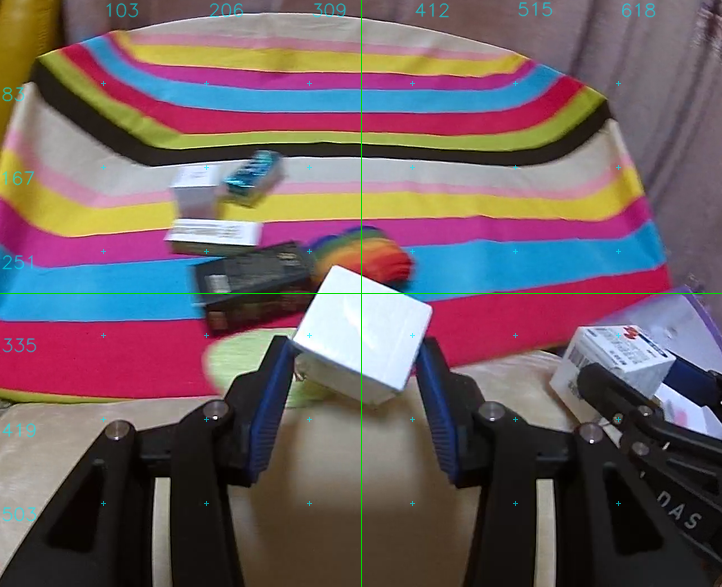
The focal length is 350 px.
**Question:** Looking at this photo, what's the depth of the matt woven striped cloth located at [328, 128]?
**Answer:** approx. 0.464 m

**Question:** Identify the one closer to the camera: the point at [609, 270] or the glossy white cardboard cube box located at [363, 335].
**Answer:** the glossy white cardboard cube box located at [363, 335]

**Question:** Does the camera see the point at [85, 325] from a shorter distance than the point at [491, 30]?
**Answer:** yes

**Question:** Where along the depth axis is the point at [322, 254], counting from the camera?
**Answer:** approx. 0.251 m

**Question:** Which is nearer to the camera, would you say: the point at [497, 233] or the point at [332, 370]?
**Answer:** the point at [332, 370]

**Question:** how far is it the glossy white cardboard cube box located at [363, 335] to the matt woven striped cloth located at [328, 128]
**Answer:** approx. 0.435 m

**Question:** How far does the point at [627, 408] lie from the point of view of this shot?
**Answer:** approx. 0.104 m

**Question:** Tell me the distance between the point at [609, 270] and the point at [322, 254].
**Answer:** approx. 0.347 m

